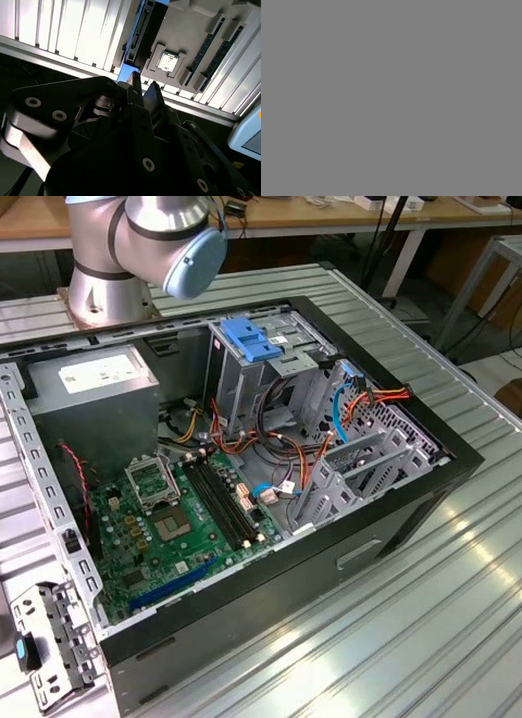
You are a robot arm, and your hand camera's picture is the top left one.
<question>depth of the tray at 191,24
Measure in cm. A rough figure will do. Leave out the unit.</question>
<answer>30</answer>
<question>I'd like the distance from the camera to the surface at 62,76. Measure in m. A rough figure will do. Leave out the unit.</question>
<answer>1.25</answer>
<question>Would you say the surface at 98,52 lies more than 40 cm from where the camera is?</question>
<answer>No.</answer>
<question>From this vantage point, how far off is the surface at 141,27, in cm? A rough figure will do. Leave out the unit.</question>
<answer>17</answer>
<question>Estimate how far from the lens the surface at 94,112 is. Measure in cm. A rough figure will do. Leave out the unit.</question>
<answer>11</answer>
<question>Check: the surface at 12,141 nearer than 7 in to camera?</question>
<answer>Yes.</answer>
